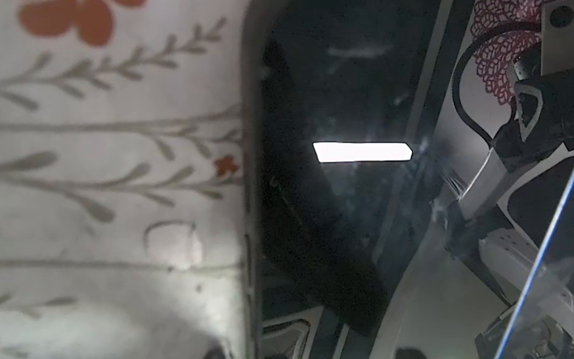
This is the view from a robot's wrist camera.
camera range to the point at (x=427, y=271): 10.2 cm.
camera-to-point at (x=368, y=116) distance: 7.4 cm.
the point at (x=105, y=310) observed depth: 8.3 cm.
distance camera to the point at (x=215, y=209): 7.8 cm.
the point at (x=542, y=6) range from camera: 7.0 cm.
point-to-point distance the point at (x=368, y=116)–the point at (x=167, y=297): 4.8 cm.
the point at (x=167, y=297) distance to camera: 8.6 cm.
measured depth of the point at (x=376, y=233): 9.0 cm.
